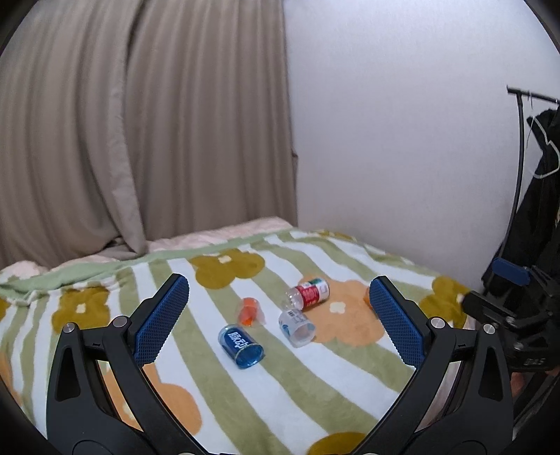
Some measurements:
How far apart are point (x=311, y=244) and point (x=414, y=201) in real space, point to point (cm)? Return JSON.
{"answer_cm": 45.3}

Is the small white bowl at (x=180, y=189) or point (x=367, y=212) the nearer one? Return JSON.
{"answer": null}

